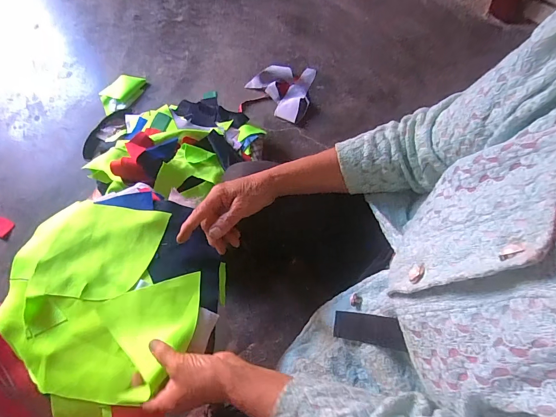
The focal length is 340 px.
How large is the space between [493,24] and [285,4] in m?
0.712

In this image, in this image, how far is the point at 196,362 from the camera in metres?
0.369

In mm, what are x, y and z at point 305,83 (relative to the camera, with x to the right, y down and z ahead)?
(86, -417, 1147)

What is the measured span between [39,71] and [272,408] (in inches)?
55.79

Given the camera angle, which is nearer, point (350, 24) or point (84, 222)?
point (84, 222)

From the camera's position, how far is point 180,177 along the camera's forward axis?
0.831m

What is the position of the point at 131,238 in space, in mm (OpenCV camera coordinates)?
(-218, 45, 484)

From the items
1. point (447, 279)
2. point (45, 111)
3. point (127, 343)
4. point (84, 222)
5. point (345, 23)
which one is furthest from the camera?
point (345, 23)

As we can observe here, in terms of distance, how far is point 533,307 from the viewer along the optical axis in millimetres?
218

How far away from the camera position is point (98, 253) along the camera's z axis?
0.478 m

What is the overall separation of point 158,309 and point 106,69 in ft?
3.690

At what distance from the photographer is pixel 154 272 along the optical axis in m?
0.474

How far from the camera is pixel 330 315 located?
1.510ft

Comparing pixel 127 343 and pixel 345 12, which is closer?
pixel 127 343

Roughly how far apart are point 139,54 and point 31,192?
2.127ft

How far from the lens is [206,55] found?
4.064 feet

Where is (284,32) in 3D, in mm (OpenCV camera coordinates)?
(19, -652, 1270)

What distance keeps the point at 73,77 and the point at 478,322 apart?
1.422m

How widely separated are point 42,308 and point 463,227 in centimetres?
51.5

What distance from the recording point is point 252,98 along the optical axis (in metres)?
1.155

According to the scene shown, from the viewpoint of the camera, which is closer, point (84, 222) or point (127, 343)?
point (127, 343)

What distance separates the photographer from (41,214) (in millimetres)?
1003

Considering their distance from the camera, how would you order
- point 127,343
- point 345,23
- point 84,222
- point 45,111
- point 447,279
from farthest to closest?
point 345,23
point 45,111
point 84,222
point 127,343
point 447,279
